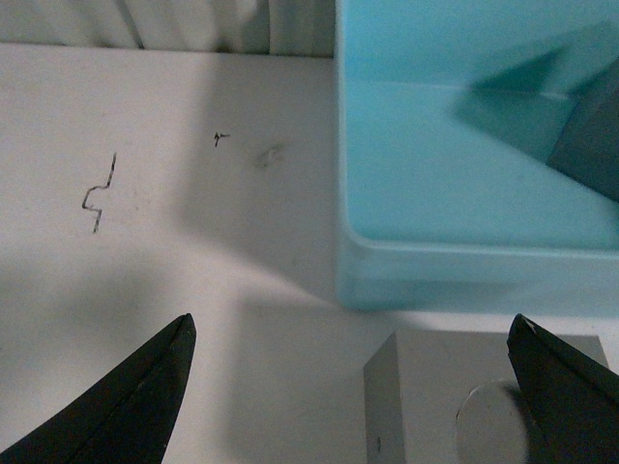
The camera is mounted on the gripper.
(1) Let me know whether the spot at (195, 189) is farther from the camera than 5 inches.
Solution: Yes.
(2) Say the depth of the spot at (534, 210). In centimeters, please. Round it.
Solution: Roughly 29 centimeters.
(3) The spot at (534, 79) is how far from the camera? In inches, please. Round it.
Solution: Roughly 14 inches.
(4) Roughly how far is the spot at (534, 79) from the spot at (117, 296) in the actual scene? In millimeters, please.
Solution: Roughly 389 millimeters.
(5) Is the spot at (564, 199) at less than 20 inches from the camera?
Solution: Yes.
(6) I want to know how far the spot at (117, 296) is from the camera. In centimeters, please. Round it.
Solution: Roughly 24 centimeters.
